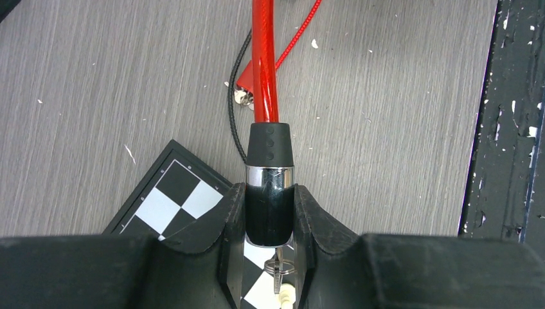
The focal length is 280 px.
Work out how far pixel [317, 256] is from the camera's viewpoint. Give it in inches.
About 2.7 inches
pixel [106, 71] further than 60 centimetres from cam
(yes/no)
No
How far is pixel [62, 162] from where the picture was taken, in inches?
About 12.4 inches
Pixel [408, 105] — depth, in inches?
About 12.0 inches
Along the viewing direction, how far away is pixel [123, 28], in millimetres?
About 317 millimetres
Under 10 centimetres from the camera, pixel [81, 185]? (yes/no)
No
